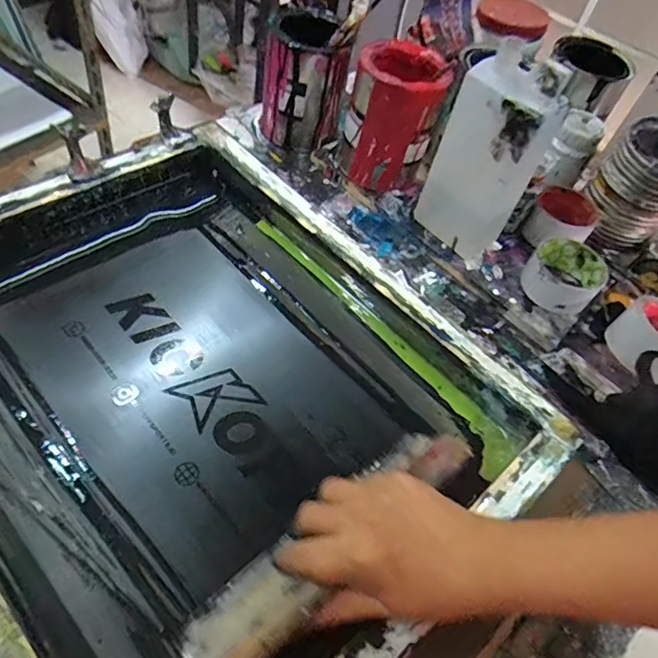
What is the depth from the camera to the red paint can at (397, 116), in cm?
65.4
